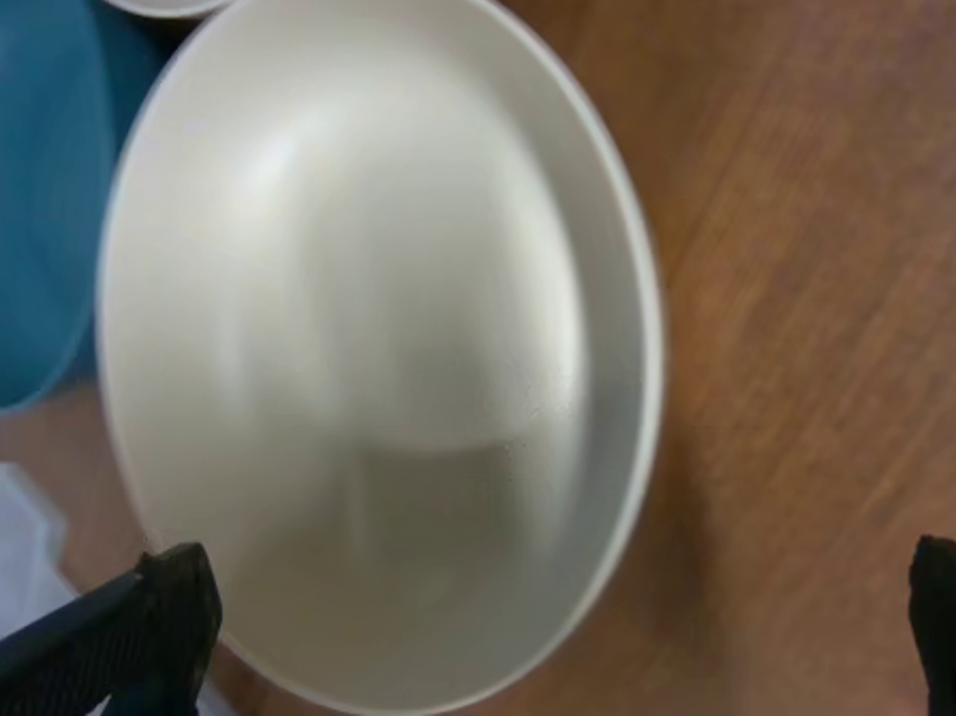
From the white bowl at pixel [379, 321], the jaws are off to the right as seen in the photo.
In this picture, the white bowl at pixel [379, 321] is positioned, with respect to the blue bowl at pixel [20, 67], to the right.
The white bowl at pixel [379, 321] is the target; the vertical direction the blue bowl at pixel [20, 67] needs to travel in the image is down.
